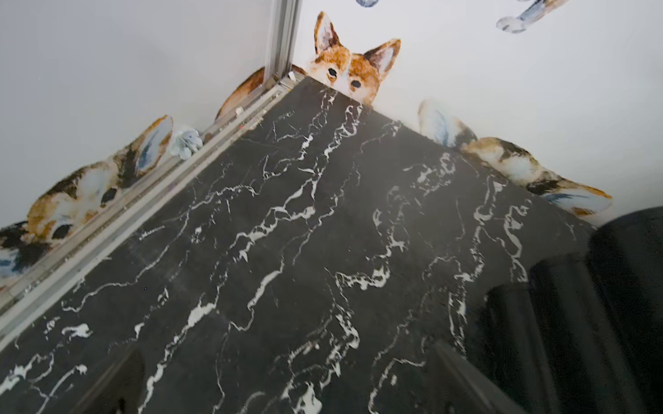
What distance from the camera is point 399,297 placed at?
13.35 inches

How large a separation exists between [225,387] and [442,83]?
474 mm

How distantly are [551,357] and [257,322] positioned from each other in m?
0.244

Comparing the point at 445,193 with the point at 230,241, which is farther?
the point at 445,193

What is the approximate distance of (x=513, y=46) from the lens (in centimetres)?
42.0

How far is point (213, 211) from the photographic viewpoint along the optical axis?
331mm

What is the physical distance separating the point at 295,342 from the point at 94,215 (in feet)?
0.916

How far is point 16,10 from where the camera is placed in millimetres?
177

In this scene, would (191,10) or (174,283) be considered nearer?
(174,283)

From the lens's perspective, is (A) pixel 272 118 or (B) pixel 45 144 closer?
(B) pixel 45 144

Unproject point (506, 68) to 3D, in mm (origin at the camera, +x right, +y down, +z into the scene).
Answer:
(232, -177, 439)

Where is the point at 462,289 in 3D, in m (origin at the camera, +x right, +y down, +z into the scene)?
(0.142, 0.086, 0.368)

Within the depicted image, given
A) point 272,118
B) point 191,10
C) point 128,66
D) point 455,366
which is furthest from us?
point 272,118

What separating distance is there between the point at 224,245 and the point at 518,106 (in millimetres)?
440

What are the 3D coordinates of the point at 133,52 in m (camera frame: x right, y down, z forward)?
(-0.205, -0.151, 0.275)

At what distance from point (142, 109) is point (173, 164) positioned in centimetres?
8.7

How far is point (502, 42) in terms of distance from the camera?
42.2 centimetres

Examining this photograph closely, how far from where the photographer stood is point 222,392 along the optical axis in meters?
0.243

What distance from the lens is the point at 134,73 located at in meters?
0.288

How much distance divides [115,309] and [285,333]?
15.6 cm

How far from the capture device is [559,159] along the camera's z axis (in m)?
0.486

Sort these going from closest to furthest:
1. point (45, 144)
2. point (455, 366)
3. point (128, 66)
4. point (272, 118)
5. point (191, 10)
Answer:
point (455, 366), point (45, 144), point (128, 66), point (191, 10), point (272, 118)

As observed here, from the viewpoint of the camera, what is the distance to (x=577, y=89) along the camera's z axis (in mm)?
426
